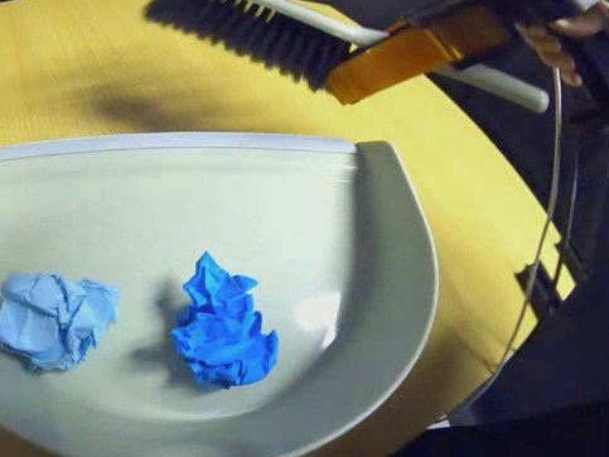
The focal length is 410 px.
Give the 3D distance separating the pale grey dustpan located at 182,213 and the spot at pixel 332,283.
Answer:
6.8cm.
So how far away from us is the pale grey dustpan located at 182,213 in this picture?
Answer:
15.3cm.
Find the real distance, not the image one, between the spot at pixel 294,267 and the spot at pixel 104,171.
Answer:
8.8cm.
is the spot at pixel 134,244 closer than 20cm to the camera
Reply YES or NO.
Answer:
YES.
